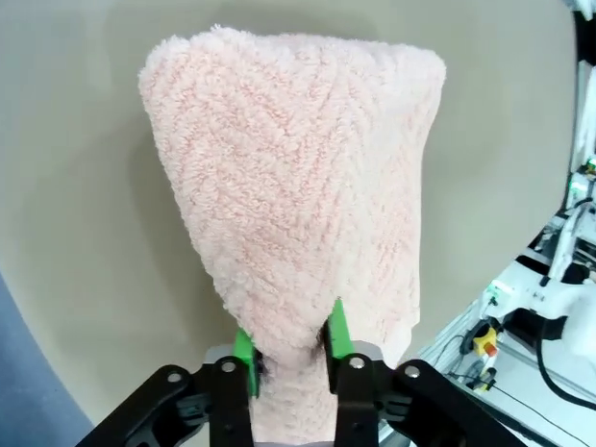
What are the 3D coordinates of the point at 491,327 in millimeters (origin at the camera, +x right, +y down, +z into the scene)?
(645, 343, 1004)

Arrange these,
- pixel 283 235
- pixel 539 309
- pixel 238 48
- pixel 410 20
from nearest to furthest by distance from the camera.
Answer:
1. pixel 238 48
2. pixel 283 235
3. pixel 410 20
4. pixel 539 309

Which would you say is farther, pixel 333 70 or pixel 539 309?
pixel 539 309

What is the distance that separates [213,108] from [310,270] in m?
0.069

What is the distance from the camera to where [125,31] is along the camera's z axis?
0.143 meters

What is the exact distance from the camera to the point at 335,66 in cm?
12.2

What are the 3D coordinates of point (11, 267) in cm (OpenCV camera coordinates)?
(-15.3, 2.3, 14.0)

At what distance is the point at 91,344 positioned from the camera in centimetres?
18.1

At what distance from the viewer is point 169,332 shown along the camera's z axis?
214 mm

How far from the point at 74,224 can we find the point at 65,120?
0.179 ft

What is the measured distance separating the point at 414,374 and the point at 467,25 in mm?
368

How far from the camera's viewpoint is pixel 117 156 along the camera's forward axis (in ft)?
0.536

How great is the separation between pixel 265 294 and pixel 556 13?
843 mm

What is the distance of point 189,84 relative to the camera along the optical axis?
10.2cm

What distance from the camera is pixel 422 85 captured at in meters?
0.170

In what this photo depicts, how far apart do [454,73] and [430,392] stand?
0.328 m

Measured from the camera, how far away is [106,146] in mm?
158

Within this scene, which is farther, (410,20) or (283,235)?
(410,20)

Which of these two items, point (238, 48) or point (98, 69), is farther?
point (98, 69)

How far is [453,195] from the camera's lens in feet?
1.237

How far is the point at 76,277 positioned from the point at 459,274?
45.7 cm

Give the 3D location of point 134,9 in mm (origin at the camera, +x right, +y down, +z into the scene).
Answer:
(-83, -110, 141)

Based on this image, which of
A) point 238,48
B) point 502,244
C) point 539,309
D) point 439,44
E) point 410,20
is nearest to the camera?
point 238,48
